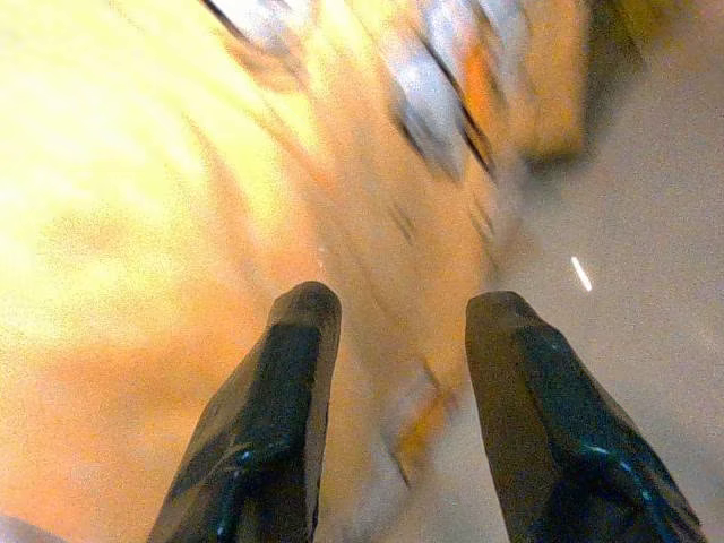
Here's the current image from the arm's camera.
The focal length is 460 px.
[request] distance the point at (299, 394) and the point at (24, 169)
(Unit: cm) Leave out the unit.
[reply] 16.5
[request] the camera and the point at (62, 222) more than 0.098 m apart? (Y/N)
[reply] Y
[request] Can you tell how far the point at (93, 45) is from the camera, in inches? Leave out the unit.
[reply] 8.4
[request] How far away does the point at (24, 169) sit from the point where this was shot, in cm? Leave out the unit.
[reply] 16.9
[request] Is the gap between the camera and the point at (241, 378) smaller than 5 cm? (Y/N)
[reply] N
